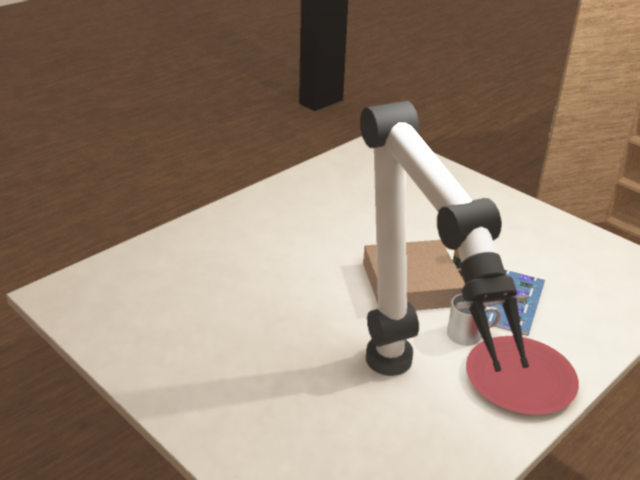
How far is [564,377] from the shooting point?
1597 mm

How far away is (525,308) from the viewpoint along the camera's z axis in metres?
1.778

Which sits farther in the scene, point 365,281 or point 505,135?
point 505,135

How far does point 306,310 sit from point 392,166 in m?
0.483

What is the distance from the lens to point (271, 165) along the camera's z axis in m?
3.568

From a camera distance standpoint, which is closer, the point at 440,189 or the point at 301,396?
the point at 440,189

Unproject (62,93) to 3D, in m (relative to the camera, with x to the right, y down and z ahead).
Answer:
(-1.374, -0.782, 4.147)

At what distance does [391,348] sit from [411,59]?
11.201 ft

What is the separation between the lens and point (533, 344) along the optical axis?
167.4 cm

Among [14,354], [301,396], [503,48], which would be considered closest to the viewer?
[301,396]

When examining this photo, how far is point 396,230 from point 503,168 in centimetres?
227.8

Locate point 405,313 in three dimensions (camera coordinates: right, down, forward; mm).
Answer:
(171, 147, 1556)

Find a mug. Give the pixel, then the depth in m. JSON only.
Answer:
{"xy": [465, 325], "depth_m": 1.653}

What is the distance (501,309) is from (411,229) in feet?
1.246

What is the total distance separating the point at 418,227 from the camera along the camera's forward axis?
6.771 feet

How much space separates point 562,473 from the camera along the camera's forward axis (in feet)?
7.115

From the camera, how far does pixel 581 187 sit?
3097 millimetres

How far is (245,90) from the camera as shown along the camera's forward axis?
13.951 feet
